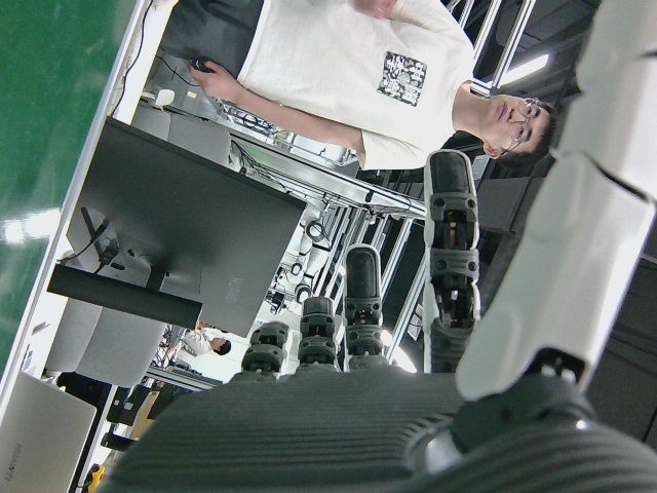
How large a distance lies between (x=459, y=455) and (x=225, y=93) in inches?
50.20

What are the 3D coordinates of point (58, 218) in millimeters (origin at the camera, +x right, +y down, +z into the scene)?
(-136, -16, 237)

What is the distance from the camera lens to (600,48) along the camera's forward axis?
0.306 feet

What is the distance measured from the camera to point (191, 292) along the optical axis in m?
0.722

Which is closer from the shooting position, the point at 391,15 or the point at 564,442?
the point at 564,442

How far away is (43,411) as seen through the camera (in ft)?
2.569

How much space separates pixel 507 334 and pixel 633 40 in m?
0.061

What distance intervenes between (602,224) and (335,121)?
1.257 meters

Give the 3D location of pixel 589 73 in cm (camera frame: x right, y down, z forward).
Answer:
(5.1, -3.4, 9.2)

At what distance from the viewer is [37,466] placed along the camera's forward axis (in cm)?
78.9

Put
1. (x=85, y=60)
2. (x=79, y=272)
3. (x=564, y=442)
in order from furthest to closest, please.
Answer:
(x=79, y=272) > (x=85, y=60) > (x=564, y=442)

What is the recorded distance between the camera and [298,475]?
80 millimetres

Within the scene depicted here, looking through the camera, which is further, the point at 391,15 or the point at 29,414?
the point at 391,15

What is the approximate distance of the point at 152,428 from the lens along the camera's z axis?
0.305 feet

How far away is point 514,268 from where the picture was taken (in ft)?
0.294

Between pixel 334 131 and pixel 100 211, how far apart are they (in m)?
0.808

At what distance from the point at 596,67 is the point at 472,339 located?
0.057m

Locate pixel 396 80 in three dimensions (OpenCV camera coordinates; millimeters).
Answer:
(177, -447, 1258)

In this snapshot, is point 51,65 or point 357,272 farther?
point 357,272

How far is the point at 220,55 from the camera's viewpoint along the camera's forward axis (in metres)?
1.203

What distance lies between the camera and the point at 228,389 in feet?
0.334

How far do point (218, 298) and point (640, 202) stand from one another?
2.242ft

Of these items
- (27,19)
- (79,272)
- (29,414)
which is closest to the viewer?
(27,19)
